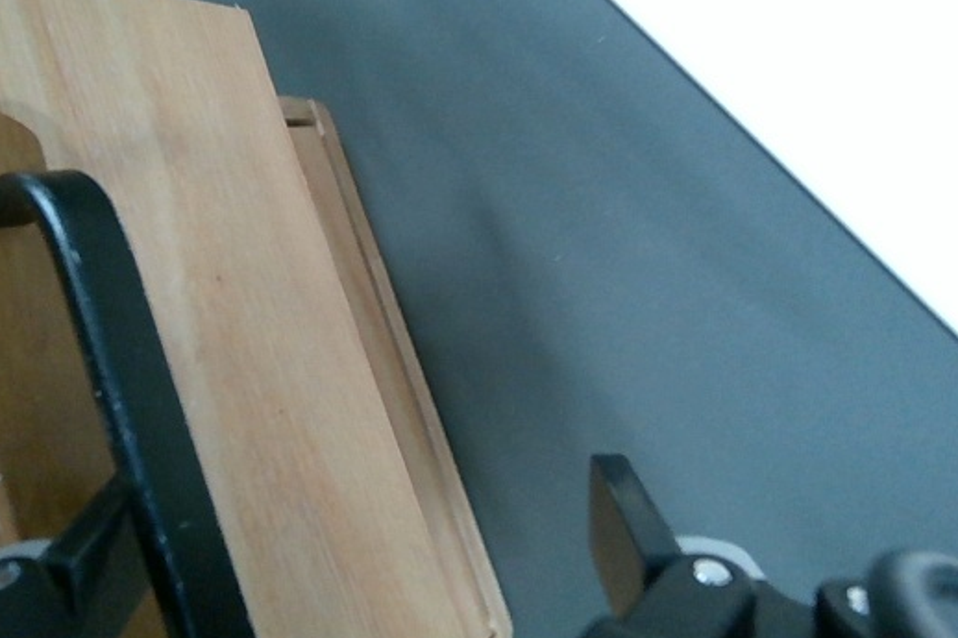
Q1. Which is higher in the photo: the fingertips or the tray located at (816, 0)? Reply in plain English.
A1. In the photo, the tray located at (816, 0) appears higher than the fingertips.

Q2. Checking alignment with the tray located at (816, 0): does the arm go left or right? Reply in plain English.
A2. With the gripper as reference, the tray located at (816, 0) sits to the right.

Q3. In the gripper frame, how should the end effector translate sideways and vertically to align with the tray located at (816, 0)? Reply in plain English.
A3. Aligning the claw with the tray located at (816, 0) in the end effector's frame takes 17.2 centimetres right and 12.6 centimetres up.

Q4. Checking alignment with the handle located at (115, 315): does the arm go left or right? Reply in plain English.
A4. With the gripper as reference, the handle located at (115, 315) sits to the left.

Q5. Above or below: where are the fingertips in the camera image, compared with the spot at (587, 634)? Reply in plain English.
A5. The fingertips appear above the spot at (587, 634) in the camera image.

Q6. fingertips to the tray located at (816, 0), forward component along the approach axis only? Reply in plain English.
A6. For the fingertips to be even with the tray located at (816, 0), the arm must advance 15.3 centimetres.

